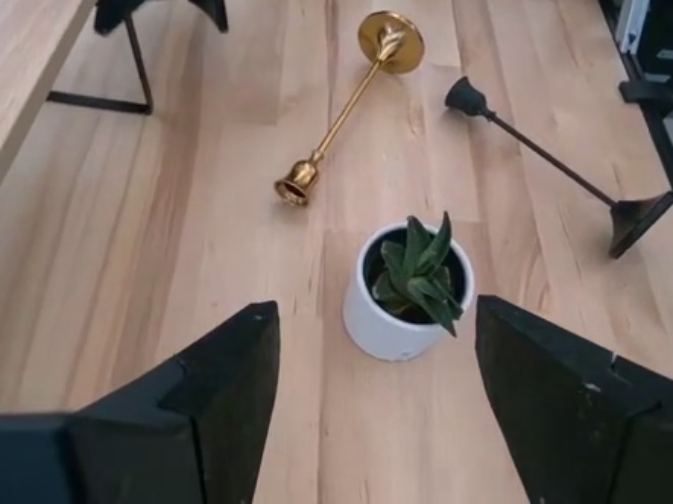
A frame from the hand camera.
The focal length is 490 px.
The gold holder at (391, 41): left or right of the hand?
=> right
